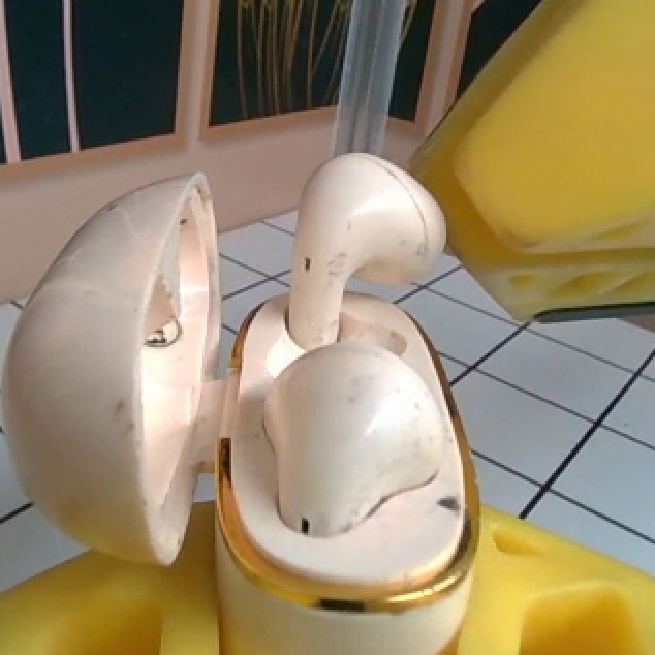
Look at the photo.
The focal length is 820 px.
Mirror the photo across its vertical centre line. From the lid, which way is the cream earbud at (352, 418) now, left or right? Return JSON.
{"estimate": "left"}
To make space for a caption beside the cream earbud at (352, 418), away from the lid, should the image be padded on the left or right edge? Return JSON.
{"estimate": "right"}
